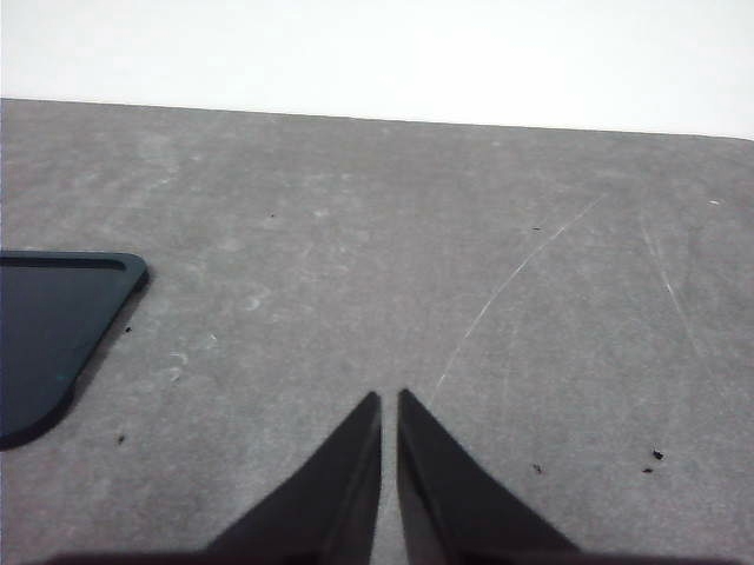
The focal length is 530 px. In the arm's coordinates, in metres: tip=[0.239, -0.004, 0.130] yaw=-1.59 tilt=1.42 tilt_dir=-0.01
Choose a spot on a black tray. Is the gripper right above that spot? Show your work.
Black tray: at (47, 330)
Going straight down, the gripper lands: below the picture
Gap right in the picture ~ -0.198 m
Gap up in the picture ~ 0.161 m
Picture right, in the arm's axes = (cos(yaw), sin(yaw)) = (cos(-1.59), sin(-1.59)) = (-0.019, -1.000)
Picture up, in the arm's axes = (-sin(yaw), cos(yaw)) = (1.000, -0.019)
Move = gap right * picture right + gap up * picture up = -0.198 * (-0.019, -1.000) + 0.161 * (1.000, -0.019) = (0.165, 0.195) m
Target = tip + move = (0.239, -0.004) + (0.165, 0.195) = (0.404, 0.191) m
Length of the move = sqrt(0.165**2 + 0.195**2) = 0.255 m
Lined up (within 0.02 m)? 0.255 >= 0.02, so no
